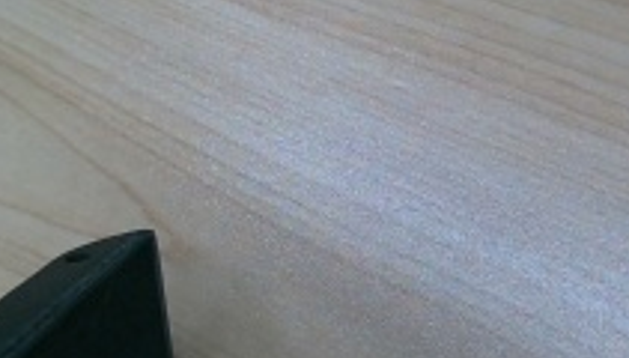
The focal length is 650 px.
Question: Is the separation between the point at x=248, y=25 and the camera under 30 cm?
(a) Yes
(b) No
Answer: a

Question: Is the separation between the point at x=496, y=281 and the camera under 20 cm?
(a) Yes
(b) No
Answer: a

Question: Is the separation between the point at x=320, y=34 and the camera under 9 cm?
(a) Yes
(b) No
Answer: b

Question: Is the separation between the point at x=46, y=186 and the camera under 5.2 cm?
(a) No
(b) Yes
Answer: a

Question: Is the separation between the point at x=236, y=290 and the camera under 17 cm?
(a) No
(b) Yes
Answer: b

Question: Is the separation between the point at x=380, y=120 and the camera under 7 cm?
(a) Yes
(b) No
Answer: b

